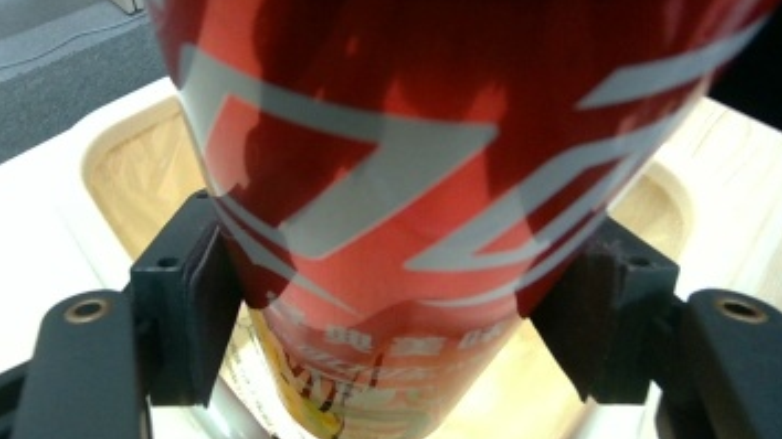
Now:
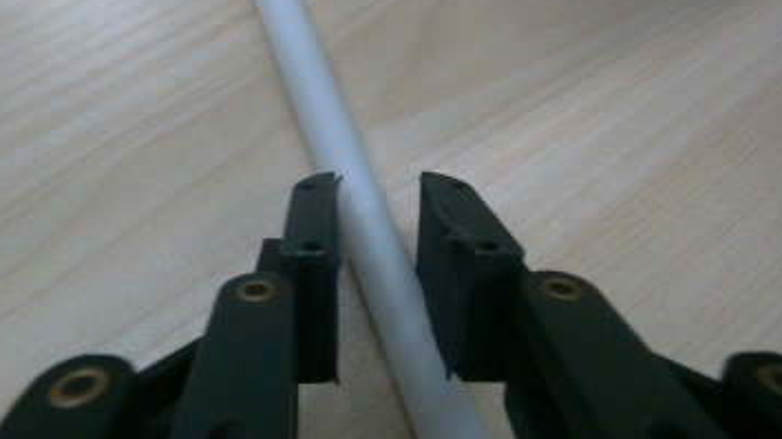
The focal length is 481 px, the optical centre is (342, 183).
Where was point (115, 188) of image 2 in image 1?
out of view
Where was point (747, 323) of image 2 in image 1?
out of view
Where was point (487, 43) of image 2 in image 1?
out of view
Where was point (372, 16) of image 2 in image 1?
out of view
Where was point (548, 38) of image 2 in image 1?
out of view
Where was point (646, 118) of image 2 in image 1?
out of view
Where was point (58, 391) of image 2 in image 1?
on the gripper
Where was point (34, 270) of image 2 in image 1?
out of view
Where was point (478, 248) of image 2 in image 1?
on the gripper
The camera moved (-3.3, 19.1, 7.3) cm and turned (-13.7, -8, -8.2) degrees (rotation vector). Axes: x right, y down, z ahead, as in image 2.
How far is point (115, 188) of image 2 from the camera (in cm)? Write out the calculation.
Same point in image 1: out of view, so can't triangulate
Estimated depth ~ 12.0 cm
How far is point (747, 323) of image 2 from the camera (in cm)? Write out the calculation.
Same point in image 1: out of view, so can't triangulate
Estimated depth ~ 10.8 cm
